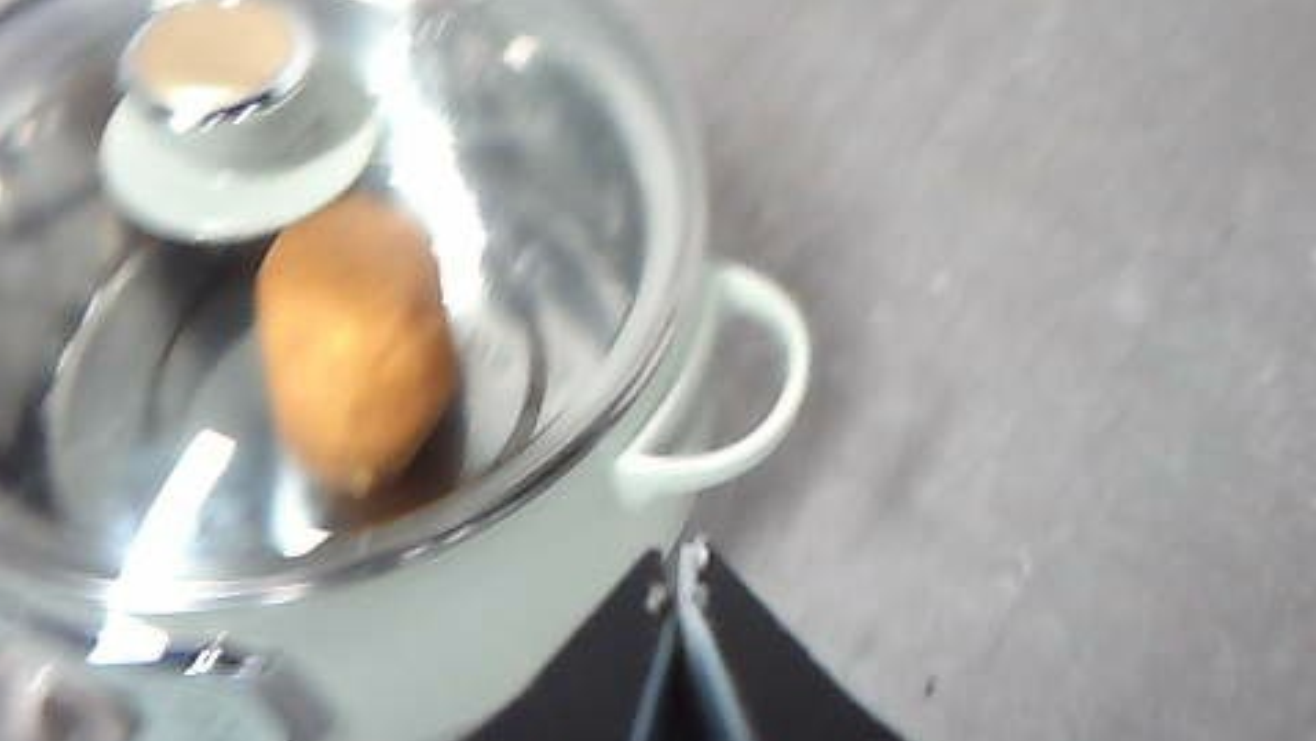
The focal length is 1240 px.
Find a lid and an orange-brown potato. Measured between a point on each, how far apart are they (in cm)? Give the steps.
Lid: pixel (56, 221), depth: about 40.0 cm
Orange-brown potato: pixel (348, 309), depth: about 35.9 cm
Offset in the image plane: about 10.8 cm
Depth offset = 40.0 - 35.9 = 4.1 cm
Distance = sqrt(offset in the image plane^2 + depth offset^2) = sqrt(10.8^2 + 4.1^2) = 11.6 cm
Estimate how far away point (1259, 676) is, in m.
0.409
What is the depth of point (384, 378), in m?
0.359
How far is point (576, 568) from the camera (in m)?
0.340
